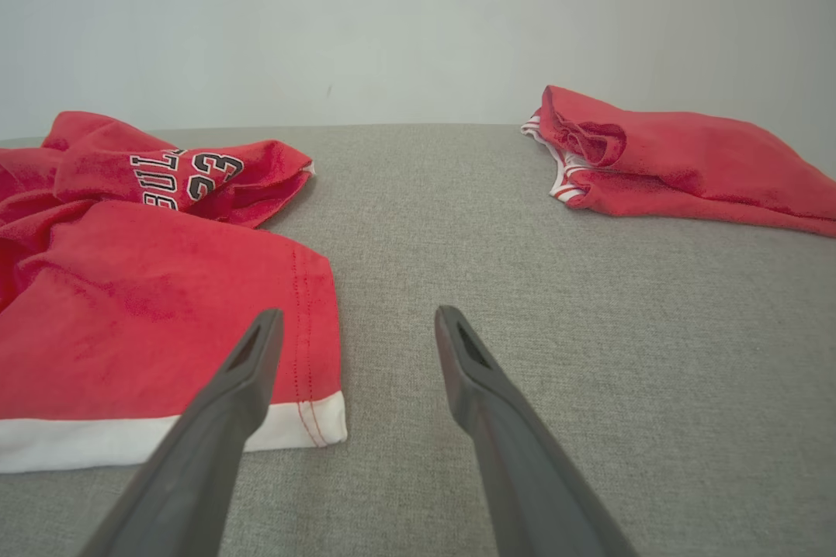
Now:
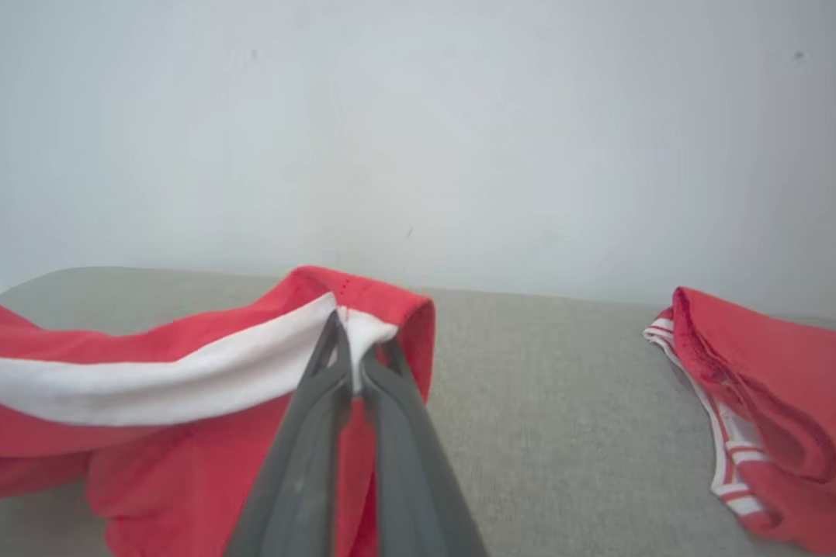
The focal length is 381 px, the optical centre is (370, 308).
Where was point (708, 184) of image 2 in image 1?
[585, 23]
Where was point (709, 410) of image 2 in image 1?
[557, 159]
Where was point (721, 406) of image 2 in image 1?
[566, 154]
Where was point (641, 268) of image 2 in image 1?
[533, 109]
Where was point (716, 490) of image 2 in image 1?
[552, 192]
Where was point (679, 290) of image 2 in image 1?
[547, 88]
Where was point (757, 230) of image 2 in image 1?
[624, 69]
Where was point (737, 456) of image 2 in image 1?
[569, 172]
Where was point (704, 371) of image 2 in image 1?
[557, 135]
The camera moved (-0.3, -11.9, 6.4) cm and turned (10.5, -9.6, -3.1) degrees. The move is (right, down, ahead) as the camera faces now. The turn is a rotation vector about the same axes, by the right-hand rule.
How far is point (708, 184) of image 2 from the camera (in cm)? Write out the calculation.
Same point in image 1: (585, 23)
Lens distortion: too large to triangulate
Estimated depth ≈ 40.1 cm
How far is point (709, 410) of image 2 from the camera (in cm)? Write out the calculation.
Same point in image 1: (557, 159)
Lens distortion: too large to triangulate
Estimated depth ≈ 22.9 cm
